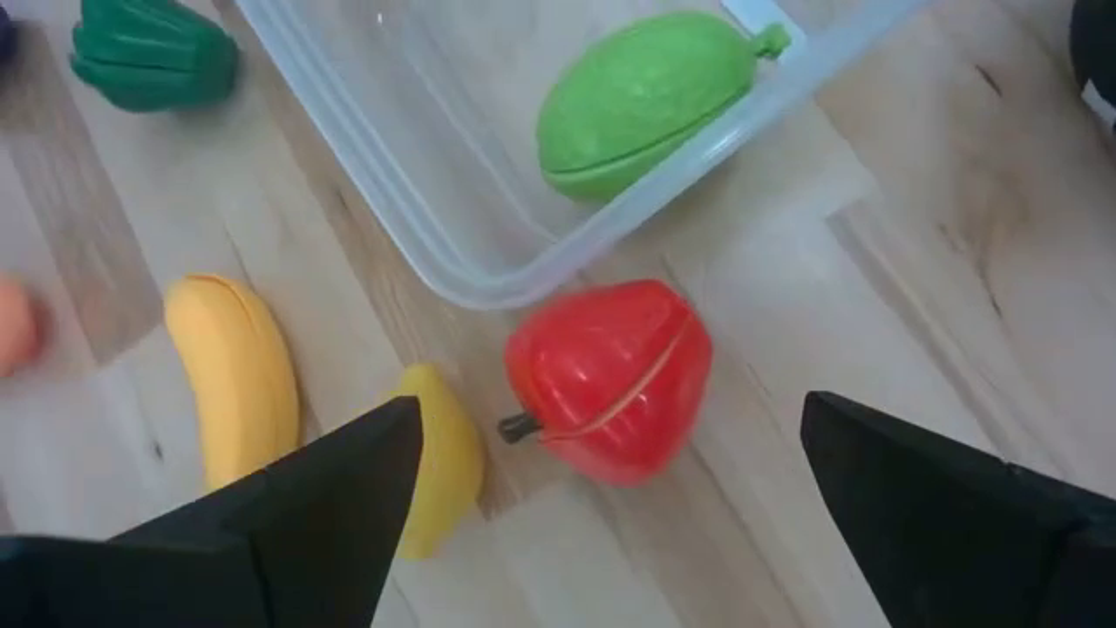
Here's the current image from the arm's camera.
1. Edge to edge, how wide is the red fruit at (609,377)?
Somewhere near 57 mm.
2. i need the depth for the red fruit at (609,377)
I'd estimate 154 mm.
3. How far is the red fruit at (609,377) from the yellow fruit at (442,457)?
Straight line: 63 mm.
